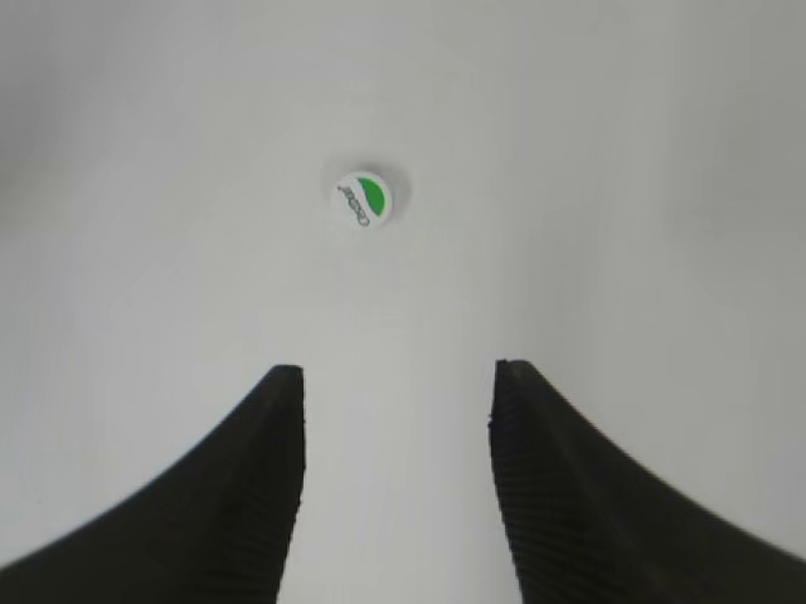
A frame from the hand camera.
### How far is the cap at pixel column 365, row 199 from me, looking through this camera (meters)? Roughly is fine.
0.29 meters

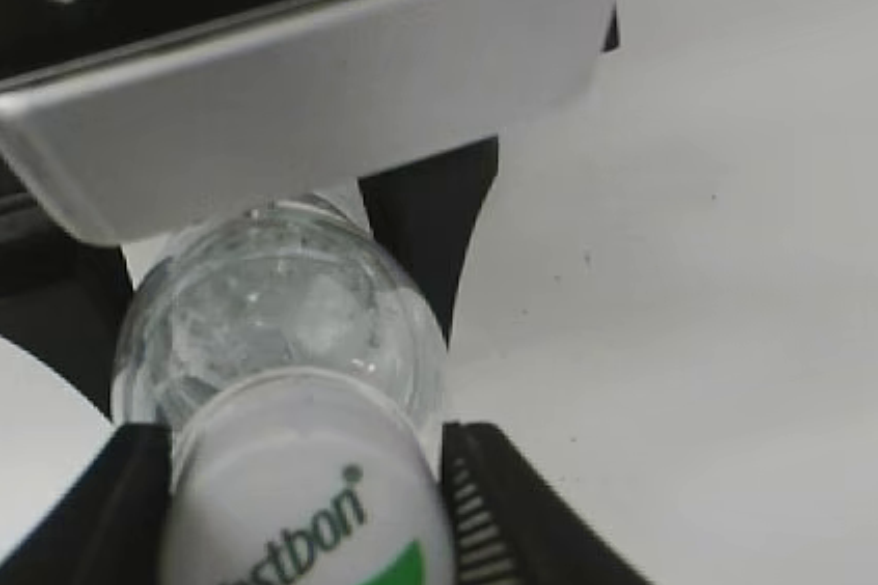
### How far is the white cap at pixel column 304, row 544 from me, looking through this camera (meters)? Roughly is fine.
0.10 meters

